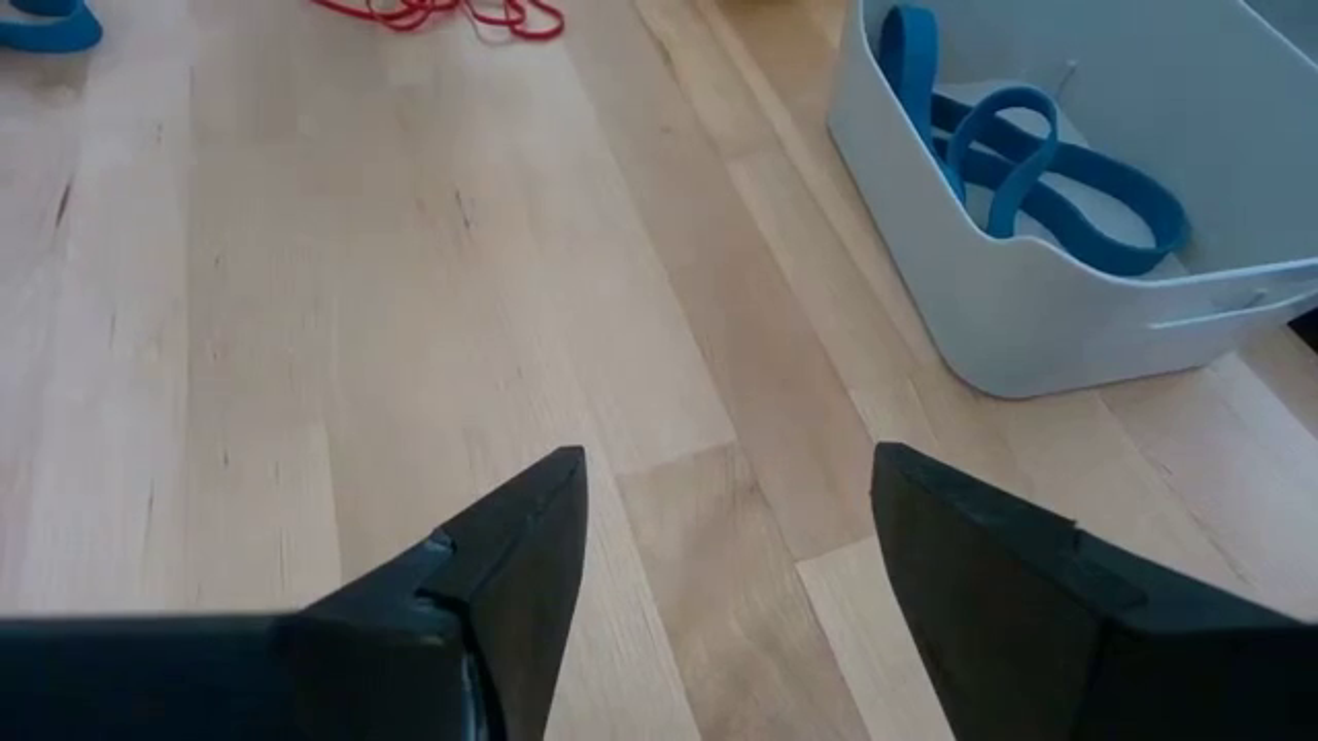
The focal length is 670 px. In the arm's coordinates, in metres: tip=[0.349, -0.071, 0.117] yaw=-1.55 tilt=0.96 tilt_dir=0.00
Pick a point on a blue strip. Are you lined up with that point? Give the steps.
Blue strip: pixel (1026, 155)
Going straight down, the gripper lands at: (681, 645)
Offset right in the picture ≈ 0.162 m
Offset up in the picture ≈ 0.209 m
Picture right, in the arm's axes = (cos(yaw), sin(yaw)) = (cos(-1.55), sin(-1.55)) = (0.021, -1.000)
Picture up, in the arm's axes = (-sin(yaw), cos(yaw)) = (1.000, 0.021)
Move = offset right × picture right + offset up × picture up = 0.162 × (0.021, -1.000) + 0.209 × (1.000, 0.021) = (0.212, -0.158) m
New position = tip + move = (0.349, -0.071) + (0.212, -0.158) = (0.561, -0.229) m
Length of the move = √(0.212² + (-0.158)²) = 0.264 m
Lined up (within 0.02 m)? 0.264 ≥ 0.02, so no
